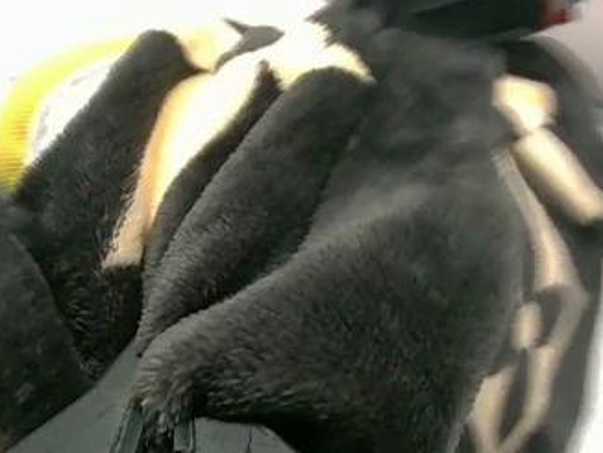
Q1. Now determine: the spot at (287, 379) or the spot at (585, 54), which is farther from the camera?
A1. the spot at (585, 54)

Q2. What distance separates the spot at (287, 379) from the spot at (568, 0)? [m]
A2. 0.282 metres

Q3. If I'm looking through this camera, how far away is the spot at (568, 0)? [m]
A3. 0.331 metres

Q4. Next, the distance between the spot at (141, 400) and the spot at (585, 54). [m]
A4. 0.893 metres

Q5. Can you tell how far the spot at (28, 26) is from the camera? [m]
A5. 0.534 metres

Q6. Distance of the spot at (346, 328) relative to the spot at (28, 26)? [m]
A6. 0.503 metres

